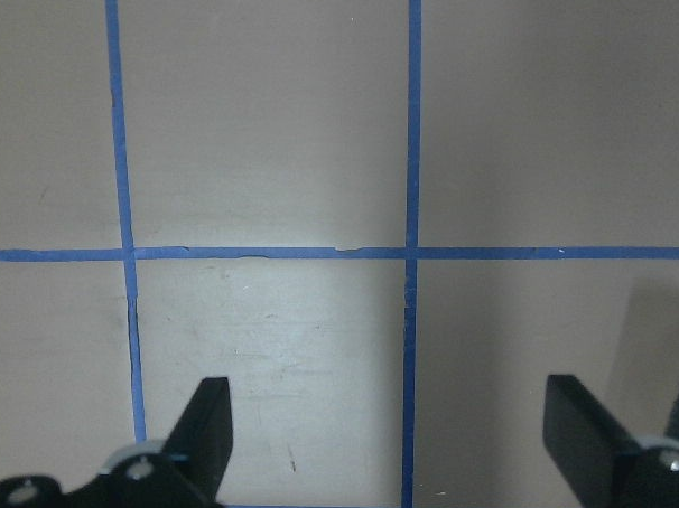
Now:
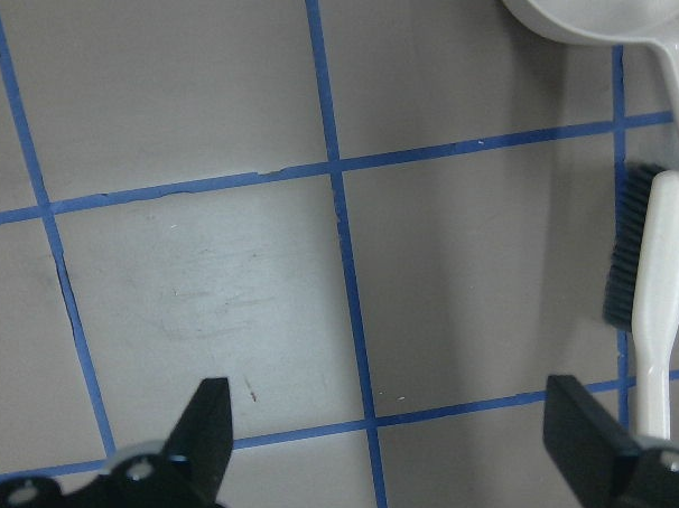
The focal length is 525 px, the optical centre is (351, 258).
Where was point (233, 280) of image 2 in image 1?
[293, 348]
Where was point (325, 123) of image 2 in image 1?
[409, 211]
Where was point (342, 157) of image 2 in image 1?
[419, 245]
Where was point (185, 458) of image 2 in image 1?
on the gripper
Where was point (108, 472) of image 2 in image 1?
on the gripper
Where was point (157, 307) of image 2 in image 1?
[215, 362]
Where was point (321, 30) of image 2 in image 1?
[419, 123]
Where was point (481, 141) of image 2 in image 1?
[561, 250]
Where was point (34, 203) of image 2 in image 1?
[119, 245]
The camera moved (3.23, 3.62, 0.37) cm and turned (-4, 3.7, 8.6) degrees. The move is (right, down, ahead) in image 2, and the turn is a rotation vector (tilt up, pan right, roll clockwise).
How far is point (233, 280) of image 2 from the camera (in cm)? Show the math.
Same point in image 1: (293, 348)
Lens distortion: small
Without the rotation = (293, 348) rotated by (4, -3.7, -8.6) degrees = (271, 322)
Disparity in y = 322 − 280 = 42 px
Pixels from centre = 322 − 258 = 64 px
Depth = (focal length × move down − pixels from centre × move ahead) / disparity = (525 × 3.62 − 64 × 0.37) / 42 = (1900.5 − 23.68) / 42 = 1876.82 / 42 = 44.7 cm
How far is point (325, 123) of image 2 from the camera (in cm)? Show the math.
Same point in image 1: (409, 211)
Lens distortion: small
Without the rotation = (409, 211) rotated by (4, -3.7, -8.6) degrees = (365, 169)
Disparity in y = 169 − 123 = 46 px
Pixels from centre = 169 − 258 = -89 px
Depth = (focal length × move down − pixels from centre × move ahead) / disparity = (525 × 3.62 − (-89) × 0.37) / 46 = (1900.5 − (-32.93)) / 46 = 1933.43 / 46 = 42.0 cm
